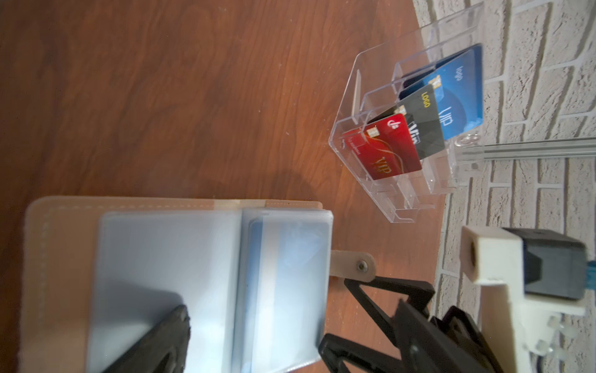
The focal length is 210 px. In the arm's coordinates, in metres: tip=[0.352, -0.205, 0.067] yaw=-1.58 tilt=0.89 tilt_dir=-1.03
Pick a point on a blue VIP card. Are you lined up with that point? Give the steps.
Blue VIP card: at (456, 79)
Spot straight below the gripper: (255, 288)
Error right in the picture ≈ 0.152 m
Error up in the picture ≈ 0.131 m
Picture right, in the arm's axes = (cos(yaw), sin(yaw)) = (cos(-1.58), sin(-1.58)) = (-0.009, -1.000)
Picture up, in the arm's axes = (-sin(yaw), cos(yaw)) = (1.000, -0.009)
Move = error right × picture right + error up × picture up = 0.152 × (-0.009, -1.000) + 0.131 × (1.000, -0.009) = (0.130, -0.153) m
Target = tip + move = (0.352, -0.205) + (0.130, -0.153) = (0.482, -0.358) m
Length of the move = √(0.130² + (-0.153)²) = 0.201 m
Lined up (within 0.02 m)? 0.201 ≥ 0.02, so no
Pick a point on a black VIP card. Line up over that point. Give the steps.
Black VIP card: at (417, 106)
Spot straight below the gripper: (255, 288)
Error right in the picture ≈ 0.141 m
Error up in the picture ≈ 0.114 m
Picture right, in the arm's axes = (cos(yaw), sin(yaw)) = (cos(-1.58), sin(-1.58)) = (-0.009, -1.000)
Picture up, in the arm's axes = (-sin(yaw), cos(yaw)) = (1.000, -0.009)
Move = error right × picture right + error up × picture up = 0.141 × (-0.009, -1.000) + 0.114 × (1.000, -0.009) = (0.113, -0.142) m
Target = tip + move = (0.352, -0.205) + (0.113, -0.142) = (0.465, -0.347) m
Length of the move = √(0.113² + (-0.142)²) = 0.181 m
Lined up already (within 0.02 m)? 0.181 ≥ 0.02, so no
